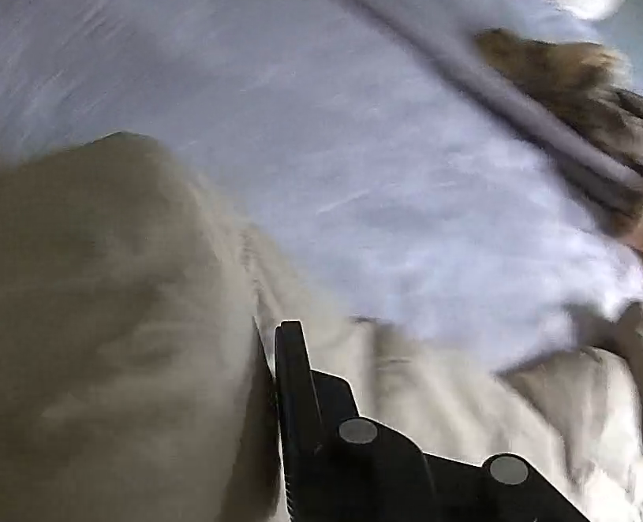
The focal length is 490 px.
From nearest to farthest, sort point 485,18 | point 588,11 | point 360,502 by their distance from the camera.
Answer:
point 360,502
point 485,18
point 588,11

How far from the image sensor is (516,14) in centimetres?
75.8

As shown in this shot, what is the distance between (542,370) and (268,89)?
0.894 feet

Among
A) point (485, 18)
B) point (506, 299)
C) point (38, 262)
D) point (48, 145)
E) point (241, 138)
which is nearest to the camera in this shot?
point (38, 262)

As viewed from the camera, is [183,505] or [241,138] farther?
[241,138]

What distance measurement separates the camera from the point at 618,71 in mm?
536

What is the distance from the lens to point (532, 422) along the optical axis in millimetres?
265

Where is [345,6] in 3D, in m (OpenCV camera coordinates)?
(0.032, -0.261, 0.459)

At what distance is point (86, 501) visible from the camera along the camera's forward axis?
8.3 centimetres

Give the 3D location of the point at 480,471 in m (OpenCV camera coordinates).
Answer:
(0.029, 0.038, 0.079)

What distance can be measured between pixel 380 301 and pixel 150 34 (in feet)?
0.71

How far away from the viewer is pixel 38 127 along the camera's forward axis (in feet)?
0.64

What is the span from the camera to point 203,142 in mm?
249

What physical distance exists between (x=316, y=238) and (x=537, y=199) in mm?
307

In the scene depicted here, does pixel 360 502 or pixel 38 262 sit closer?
pixel 360 502

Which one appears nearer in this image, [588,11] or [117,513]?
[117,513]

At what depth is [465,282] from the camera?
1.074 ft

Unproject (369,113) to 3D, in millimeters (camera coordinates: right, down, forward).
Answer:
(39, -113, 366)

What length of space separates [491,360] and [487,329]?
0.02 meters

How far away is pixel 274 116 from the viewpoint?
0.30 meters

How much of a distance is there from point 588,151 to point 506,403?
378 millimetres

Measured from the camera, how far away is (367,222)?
297 mm

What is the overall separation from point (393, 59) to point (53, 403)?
1.439 ft
